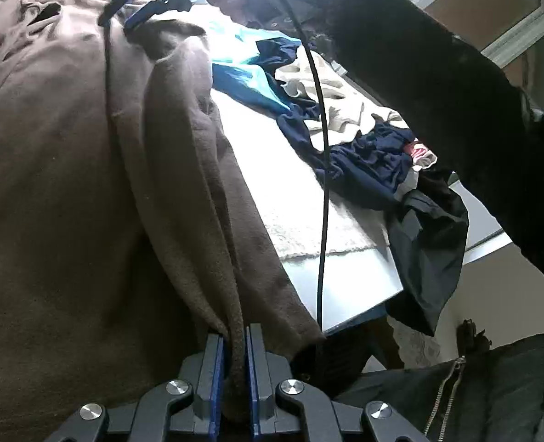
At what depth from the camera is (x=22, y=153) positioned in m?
0.111

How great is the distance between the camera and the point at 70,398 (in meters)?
0.078

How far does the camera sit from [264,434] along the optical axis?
0.190ft

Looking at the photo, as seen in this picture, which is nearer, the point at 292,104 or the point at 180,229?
the point at 180,229

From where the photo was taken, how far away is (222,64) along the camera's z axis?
0.981ft

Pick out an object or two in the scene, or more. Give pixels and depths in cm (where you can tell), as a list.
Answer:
- bed [302,203]: 27.5 cm
- brown fleece garment [26,203]: 10.4 cm
- black cable [325,181]

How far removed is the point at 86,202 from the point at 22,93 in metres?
0.110

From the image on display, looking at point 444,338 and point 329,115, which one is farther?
point 444,338

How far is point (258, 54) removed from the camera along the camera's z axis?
39.6cm

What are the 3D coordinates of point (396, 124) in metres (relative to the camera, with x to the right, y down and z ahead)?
(0.249, -0.196, 0.503)

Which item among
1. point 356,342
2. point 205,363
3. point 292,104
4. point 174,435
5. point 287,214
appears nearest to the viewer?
point 174,435

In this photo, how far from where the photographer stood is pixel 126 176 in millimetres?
154

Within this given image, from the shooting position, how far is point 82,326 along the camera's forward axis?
0.322 ft

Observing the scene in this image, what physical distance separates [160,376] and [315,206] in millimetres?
221

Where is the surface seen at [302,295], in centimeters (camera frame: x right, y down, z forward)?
(2.4, 5.6, 21.0)

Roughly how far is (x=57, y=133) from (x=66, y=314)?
11.2cm

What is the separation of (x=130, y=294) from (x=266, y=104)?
28.9cm

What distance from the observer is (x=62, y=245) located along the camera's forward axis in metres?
0.110
